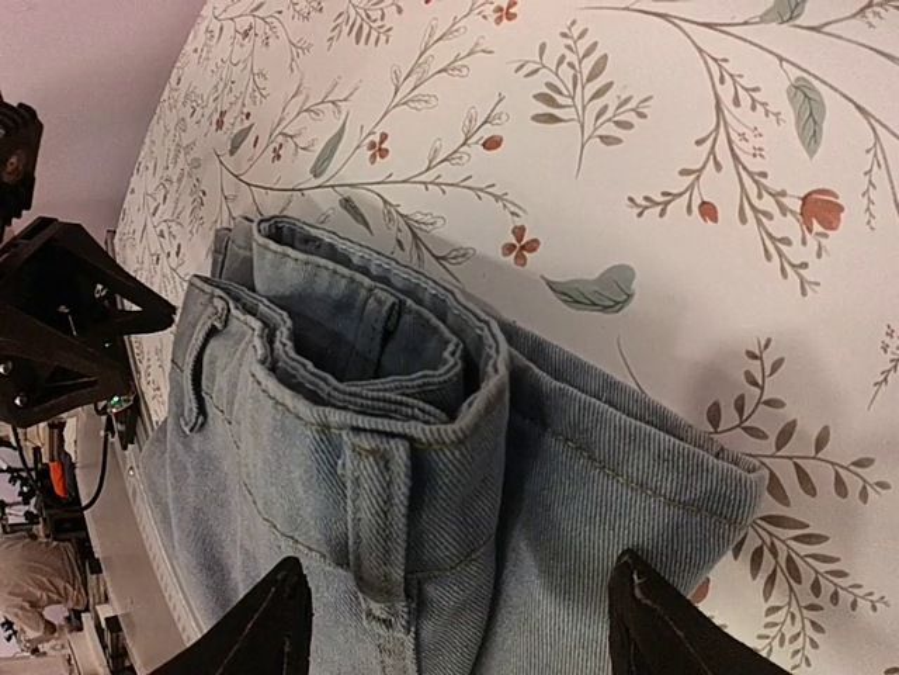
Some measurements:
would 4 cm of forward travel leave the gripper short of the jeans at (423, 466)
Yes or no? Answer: no
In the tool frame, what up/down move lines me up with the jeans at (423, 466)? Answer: up: 2.1 cm
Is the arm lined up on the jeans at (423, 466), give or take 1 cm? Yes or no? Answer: no
